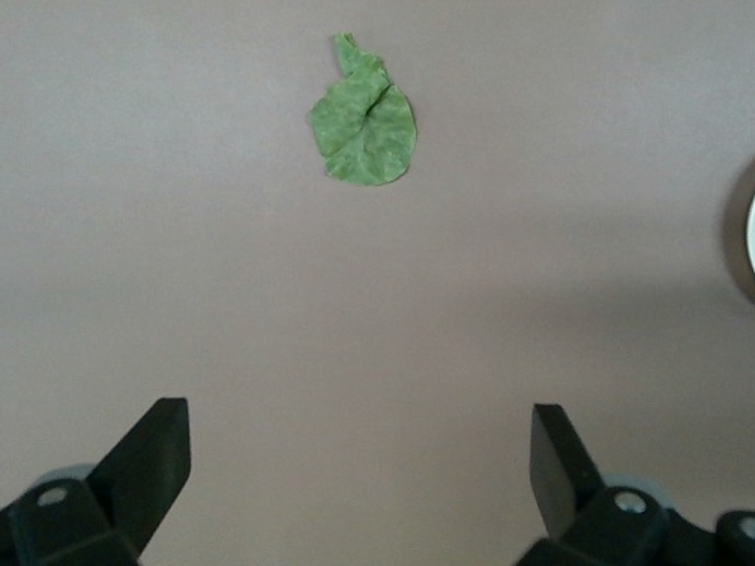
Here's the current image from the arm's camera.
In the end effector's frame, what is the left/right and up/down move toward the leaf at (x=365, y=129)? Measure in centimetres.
2.3 centimeters to the left / 10.7 centimeters up
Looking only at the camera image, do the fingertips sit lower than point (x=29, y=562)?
No
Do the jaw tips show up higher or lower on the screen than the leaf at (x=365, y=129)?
Lower
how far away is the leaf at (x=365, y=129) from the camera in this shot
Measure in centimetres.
57.8 centimeters
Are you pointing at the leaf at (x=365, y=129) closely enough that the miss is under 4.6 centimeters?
No
